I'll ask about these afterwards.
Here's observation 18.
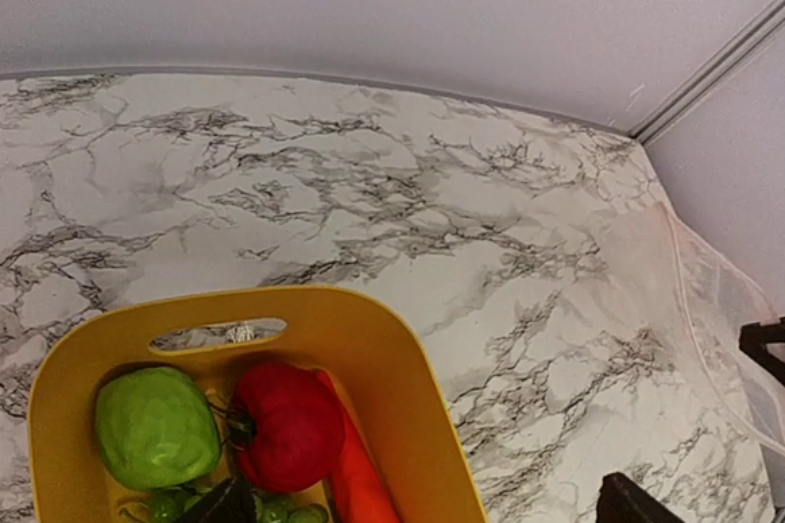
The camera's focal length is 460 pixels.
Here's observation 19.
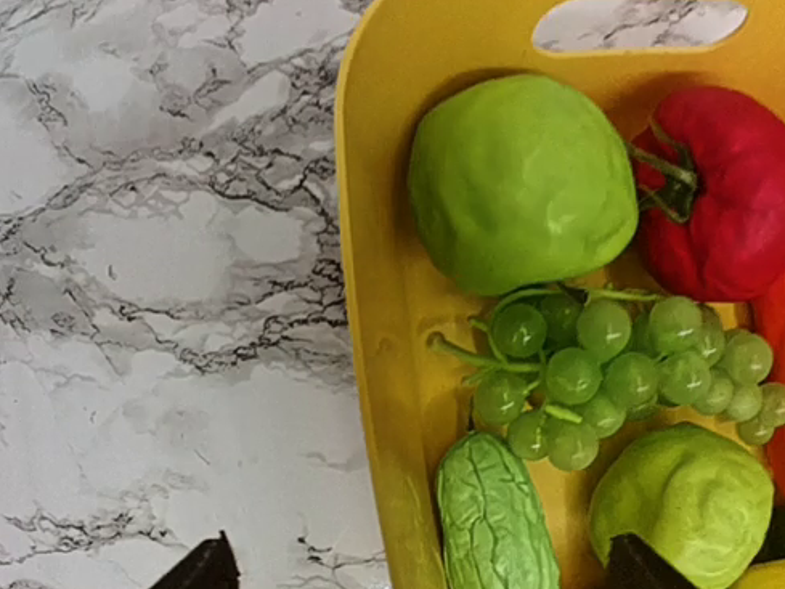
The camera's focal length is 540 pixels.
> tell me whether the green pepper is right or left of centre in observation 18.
Left.
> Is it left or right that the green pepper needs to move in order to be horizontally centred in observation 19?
Left.
